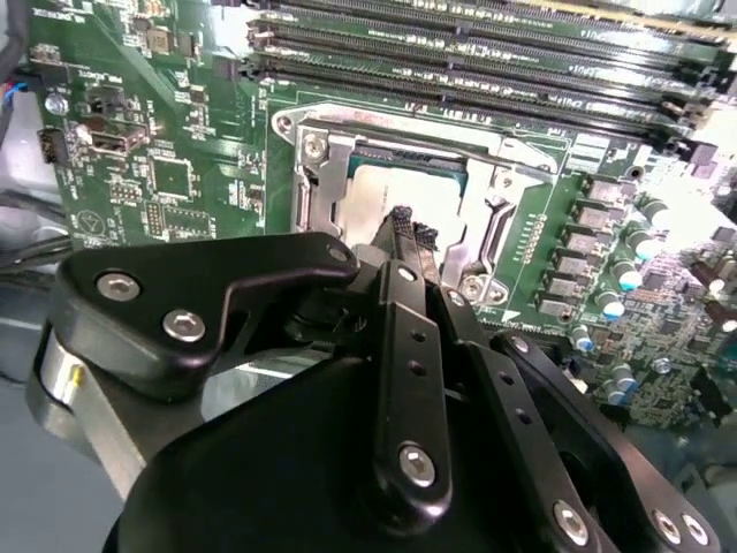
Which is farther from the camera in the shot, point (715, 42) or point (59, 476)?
point (59, 476)

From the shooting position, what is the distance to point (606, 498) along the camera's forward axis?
0.280ft

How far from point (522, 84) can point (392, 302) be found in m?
0.093

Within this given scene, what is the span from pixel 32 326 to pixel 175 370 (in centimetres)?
21.3

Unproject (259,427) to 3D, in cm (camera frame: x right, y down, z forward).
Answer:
(-1.6, 2.2, 6.6)

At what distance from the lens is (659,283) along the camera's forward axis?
0.592ft

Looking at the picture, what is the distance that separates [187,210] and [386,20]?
0.108 m

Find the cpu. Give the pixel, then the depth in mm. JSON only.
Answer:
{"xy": [371, 191], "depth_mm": 166}

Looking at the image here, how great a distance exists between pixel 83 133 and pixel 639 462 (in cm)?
19.2

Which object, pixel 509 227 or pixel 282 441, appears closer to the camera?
pixel 282 441

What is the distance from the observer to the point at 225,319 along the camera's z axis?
0.078 meters

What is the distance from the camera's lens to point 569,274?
180 millimetres

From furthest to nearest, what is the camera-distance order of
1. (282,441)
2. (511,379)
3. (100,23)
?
1. (100,23)
2. (511,379)
3. (282,441)

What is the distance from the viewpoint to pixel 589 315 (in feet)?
0.636

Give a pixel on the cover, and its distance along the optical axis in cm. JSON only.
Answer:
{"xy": [489, 191], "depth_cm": 16.6}

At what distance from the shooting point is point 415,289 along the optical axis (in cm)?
11.6

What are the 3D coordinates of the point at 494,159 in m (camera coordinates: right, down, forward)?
(0.045, -0.040, 0.160)

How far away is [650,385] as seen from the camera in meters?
0.211

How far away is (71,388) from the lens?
73 millimetres
